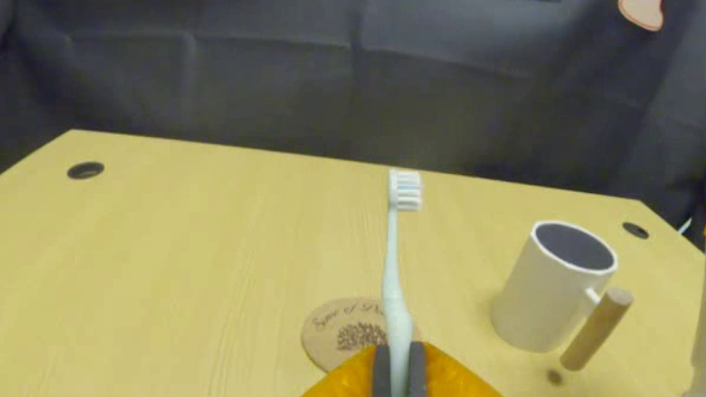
<question>Would you say pixel (668,336) sits under 20cm away from the camera? Answer in JSON.</question>
<answer>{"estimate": false}</answer>
<question>Under 38cm from the camera, pixel (169,388)? Answer in JSON.</question>
<answer>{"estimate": true}</answer>
<question>distance camera pixel (430,32)
[centimetres] Answer in JSON.</question>
<answer>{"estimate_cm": 68.0}</answer>
<question>closest to cam between pixel (227,211) and pixel (457,374)? Answer in JSON.</question>
<answer>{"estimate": "pixel (457,374)"}</answer>
<question>Pixel (535,335) closer than 80cm to the lens? Answer in JSON.</question>
<answer>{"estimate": true}</answer>
<question>Tell me the distance between pixel (325,18) and pixel (457,374). [centimetres] Answer in JSON.</question>
<answer>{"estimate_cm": 72.7}</answer>
<question>Along the viewing direction, how far away is pixel (325,18) (centimetres)? Answer in JSON.</question>
<answer>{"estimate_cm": 66.6}</answer>
